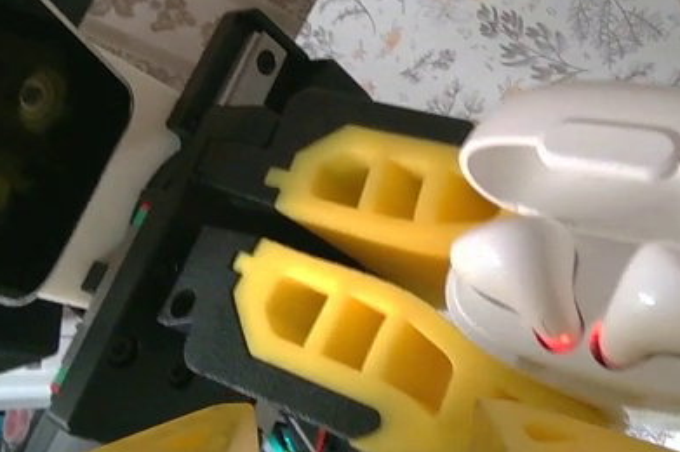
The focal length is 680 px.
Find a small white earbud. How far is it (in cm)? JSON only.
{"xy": [515, 261], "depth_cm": 9.4}
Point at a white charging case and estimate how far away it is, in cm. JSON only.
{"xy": [632, 164], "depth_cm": 7.9}
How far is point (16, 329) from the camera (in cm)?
23.5
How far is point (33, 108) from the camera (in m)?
0.101
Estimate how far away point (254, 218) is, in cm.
13.3
